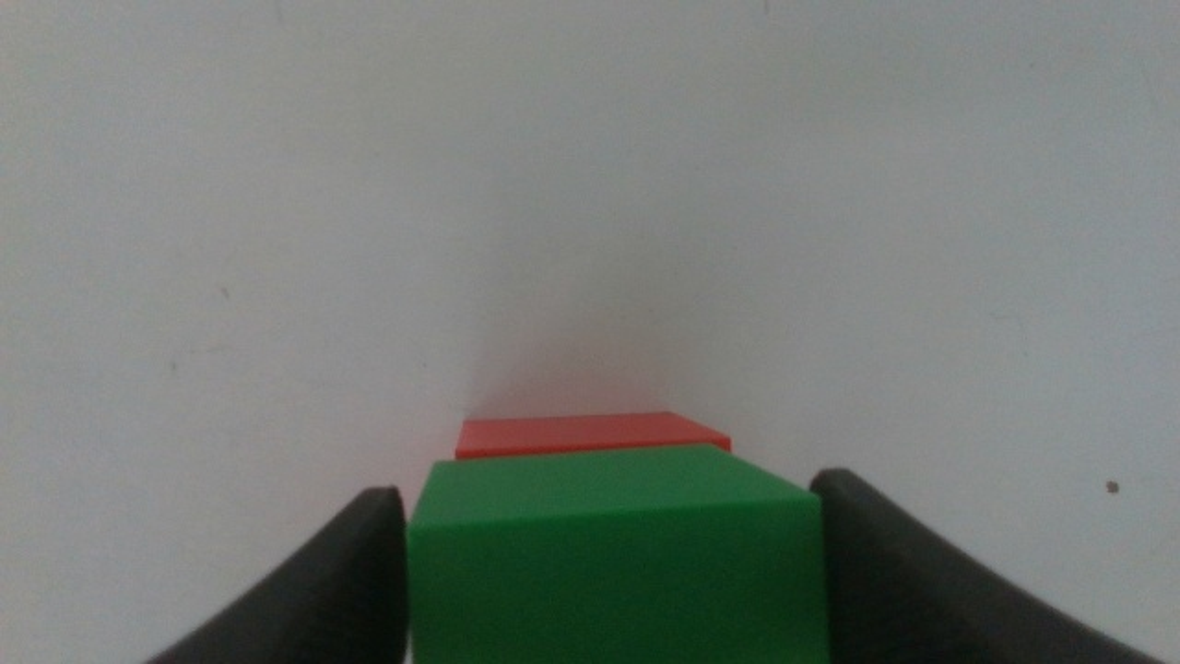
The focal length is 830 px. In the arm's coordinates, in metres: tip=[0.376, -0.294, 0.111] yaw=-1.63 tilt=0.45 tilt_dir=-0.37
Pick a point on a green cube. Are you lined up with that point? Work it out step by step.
Green cube: pixel (614, 565)
Where the gripper would land: (625, 536)
Offset right in the image ≈ -0.004 m
Offset up in the image ≈ 0.000 m
Image right, in the arm's axes = (cos(yaw), sin(yaw)) = (cos(-1.63), sin(-1.63)) = (-0.059, -0.998)
Image up, in the arm's axes = (-sin(yaw), cos(yaw)) = (0.998, -0.059)
Move = offset right × image right + offset up × image up = -0.004 × (-0.059, -0.998) + 0.000 × (0.998, -0.059) = (0.000, 0.004) m
Goal = tip + move = (0.376, -0.294) + (0.000, 0.004) = (0.376, -0.290) m
Distance to move = √(0.000² + 0.004²) = 0.004 m
Lined up (within 0.02 m)? 0.004 < 0.02, so yes
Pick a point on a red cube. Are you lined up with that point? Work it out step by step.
Red cube: pixel (590, 438)
Where the gripper would land: (625, 536)
Offset right in the image ≈ 0.003 m
Offset up in the image ≈ 0.009 m
Image right, in the arm's axes = (cos(yaw), sin(yaw)) = (cos(-1.63), sin(-1.63)) = (-0.059, -0.998)
Image up, in the arm's axes = (-sin(yaw), cos(yaw)) = (0.998, -0.059)
Move = offset right × image right + offset up × image up = 0.003 × (-0.059, -0.998) + 0.009 × (0.998, -0.059) = (0.009, -0.004) m
Goal = tip + move = (0.376, -0.294) + (0.009, -0.004) = (0.385, -0.298) m
Distance to move = √(0.009² + (-0.004)²) = 0.010 m
Lined up (within 0.02 m)? 0.010 < 0.02, so yes
